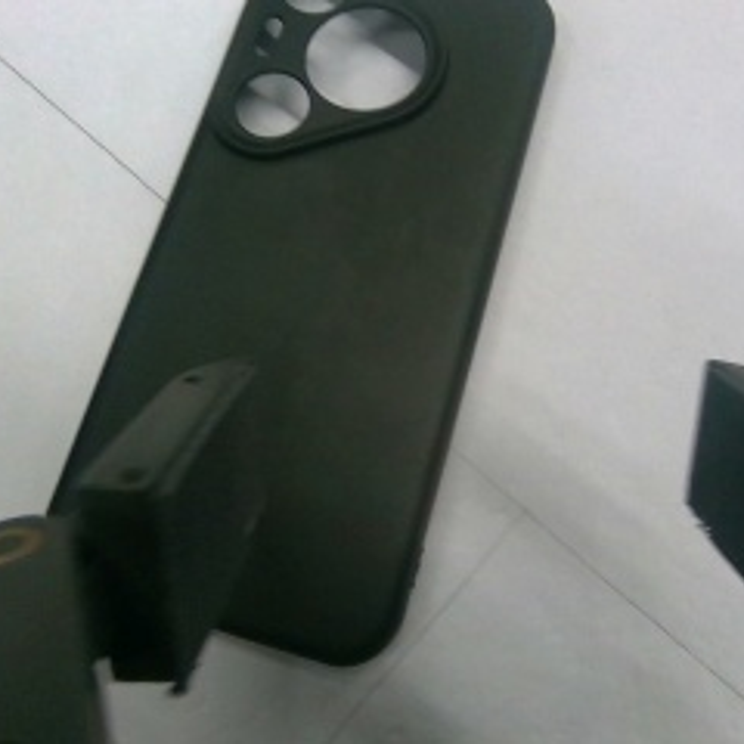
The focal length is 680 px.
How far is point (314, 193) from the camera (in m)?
0.15
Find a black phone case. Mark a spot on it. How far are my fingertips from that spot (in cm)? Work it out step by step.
Where the fingertips would meet: at (467, 410), depth ≈ 11.2 cm
Black phone case: at (317, 271), depth ≈ 15.1 cm
Forward = object depth - fingertip depth = 15.1 - 11.2 = 3.9 cm
Right of the fingertips ≈ -3.0 cm
Down from the fingertips ≈ -2.9 cm
Total distance = sqrt(forward^2 + right^2 + down^2) = sqrt(3.9^2 + (-3.0)^2 + (-2.9)^2) = 5.7 cm
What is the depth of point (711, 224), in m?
0.16
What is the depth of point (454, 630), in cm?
14.2
